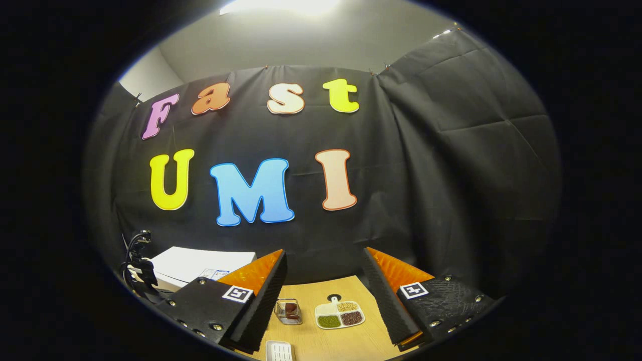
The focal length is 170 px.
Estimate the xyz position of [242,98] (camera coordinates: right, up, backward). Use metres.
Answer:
(-0.403, 0.491, -0.629)

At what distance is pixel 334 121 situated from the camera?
0.74m

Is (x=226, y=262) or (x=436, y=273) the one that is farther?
(x=436, y=273)

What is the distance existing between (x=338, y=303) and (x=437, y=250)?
1.630 ft

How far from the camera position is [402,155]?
0.75m

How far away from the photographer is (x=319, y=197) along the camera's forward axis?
2.268 feet

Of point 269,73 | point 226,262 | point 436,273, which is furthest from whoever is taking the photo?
point 269,73

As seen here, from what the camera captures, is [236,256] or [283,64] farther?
[283,64]

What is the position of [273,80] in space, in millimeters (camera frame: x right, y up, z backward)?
(-265, 642, -685)

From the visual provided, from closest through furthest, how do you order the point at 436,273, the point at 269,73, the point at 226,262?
the point at 226,262 → the point at 436,273 → the point at 269,73

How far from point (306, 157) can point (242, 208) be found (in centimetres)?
37.2

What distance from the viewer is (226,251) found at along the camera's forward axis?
0.56 meters

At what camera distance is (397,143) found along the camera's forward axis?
0.75m

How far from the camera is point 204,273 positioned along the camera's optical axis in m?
0.30

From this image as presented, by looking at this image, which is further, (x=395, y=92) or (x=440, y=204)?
(x=395, y=92)

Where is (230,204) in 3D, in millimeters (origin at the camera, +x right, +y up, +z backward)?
(-379, -98, -591)

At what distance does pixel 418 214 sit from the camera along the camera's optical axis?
2.155 ft

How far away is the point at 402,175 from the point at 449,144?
312mm

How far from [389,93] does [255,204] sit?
989 mm

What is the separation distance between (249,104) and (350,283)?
1.05m

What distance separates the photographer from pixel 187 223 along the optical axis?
51.7 cm

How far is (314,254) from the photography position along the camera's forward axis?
649mm

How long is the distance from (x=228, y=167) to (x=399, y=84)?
100.8 cm
